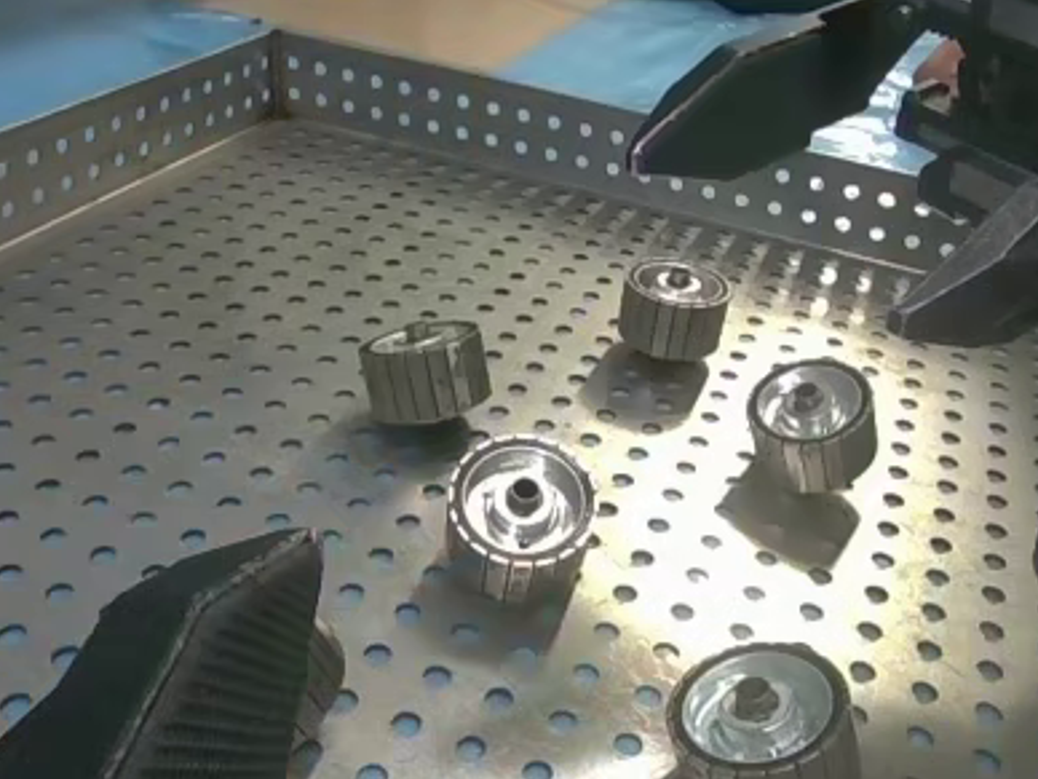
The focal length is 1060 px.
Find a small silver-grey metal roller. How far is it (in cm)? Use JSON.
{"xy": [811, 408], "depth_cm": 31.1}
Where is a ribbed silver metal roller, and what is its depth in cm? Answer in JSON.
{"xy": [758, 718], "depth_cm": 21.7}
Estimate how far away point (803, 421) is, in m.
0.308
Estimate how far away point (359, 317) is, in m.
0.373
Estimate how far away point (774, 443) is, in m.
0.307
